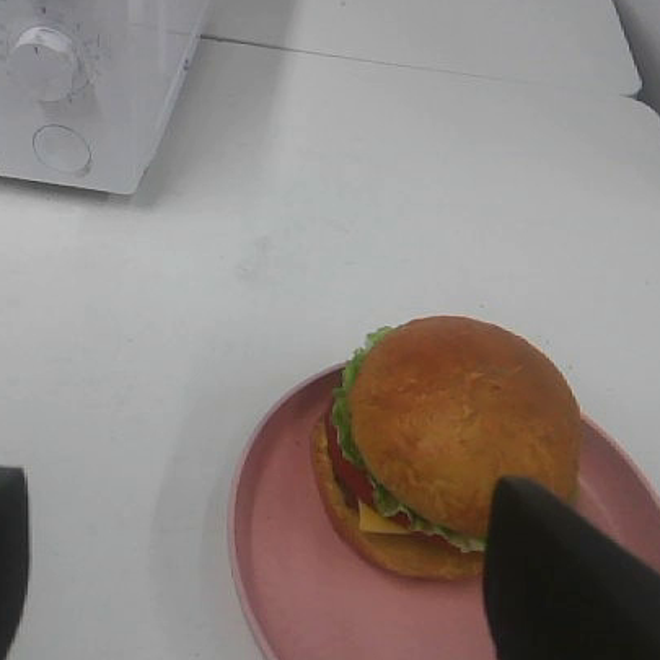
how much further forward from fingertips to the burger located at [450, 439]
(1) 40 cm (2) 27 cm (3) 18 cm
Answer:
(3)
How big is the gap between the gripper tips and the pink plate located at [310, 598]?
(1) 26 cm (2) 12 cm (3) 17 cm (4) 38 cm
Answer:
(1)
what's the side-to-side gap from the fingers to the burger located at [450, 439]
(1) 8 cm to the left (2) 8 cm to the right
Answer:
(2)
